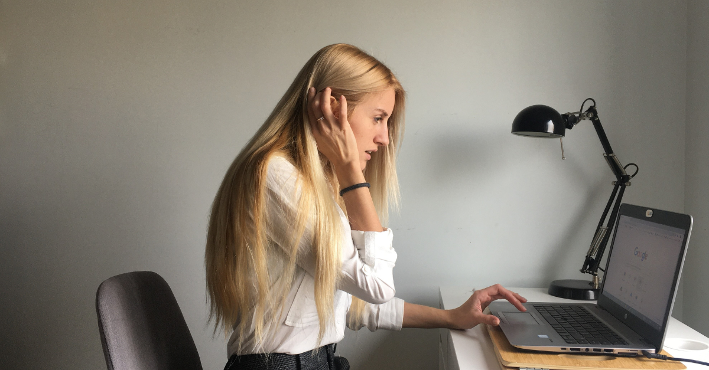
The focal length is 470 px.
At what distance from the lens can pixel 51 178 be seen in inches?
67.6

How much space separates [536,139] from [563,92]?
18cm

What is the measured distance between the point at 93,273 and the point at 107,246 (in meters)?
0.11

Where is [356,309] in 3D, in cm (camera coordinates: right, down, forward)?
(1, 32, 119)

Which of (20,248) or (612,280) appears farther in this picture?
(20,248)

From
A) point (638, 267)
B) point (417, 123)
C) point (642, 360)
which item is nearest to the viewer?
point (642, 360)

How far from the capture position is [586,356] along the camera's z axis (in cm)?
86

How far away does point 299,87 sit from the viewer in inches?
39.2

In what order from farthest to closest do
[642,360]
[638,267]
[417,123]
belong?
[417,123] > [638,267] > [642,360]

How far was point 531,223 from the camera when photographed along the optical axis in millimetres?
1601

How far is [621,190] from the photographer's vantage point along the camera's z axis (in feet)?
4.63

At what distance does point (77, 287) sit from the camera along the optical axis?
1.74 metres

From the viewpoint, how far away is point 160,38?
1688mm

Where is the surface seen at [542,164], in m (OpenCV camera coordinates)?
(0.64, -0.07, 1.59)

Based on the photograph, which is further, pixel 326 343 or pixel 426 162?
pixel 426 162

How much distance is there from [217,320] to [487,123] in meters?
1.08

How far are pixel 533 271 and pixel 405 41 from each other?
903mm

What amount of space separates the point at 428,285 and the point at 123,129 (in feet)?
4.03

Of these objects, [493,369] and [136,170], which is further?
[136,170]

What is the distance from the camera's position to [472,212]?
63.7 inches

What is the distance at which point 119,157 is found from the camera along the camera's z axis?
1702 millimetres

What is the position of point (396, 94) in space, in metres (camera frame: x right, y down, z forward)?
(0.10, -0.23, 1.17)

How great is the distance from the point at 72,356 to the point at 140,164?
0.77 metres
